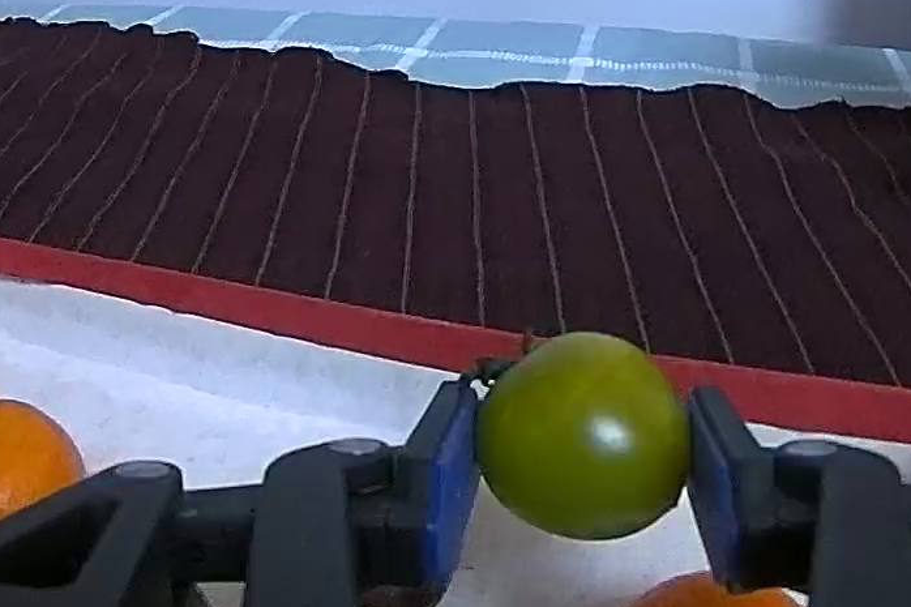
**Question:** If the red-rimmed white tray at column 212, row 377 were pushed sideways toward the image's nearest edge, would it go left or right?
**Answer:** left

**Question:** If the image were wrongly displayed as its mirror image, which way would one look from the orange at column 1, row 454 to find the green tomato at column 582, row 431, right or left?
**Answer:** left

**Question:** If you trim the photo inward from its left edge, which gets cut off first, the orange at column 1, row 454 or the green tomato at column 582, row 431?
**Answer:** the orange

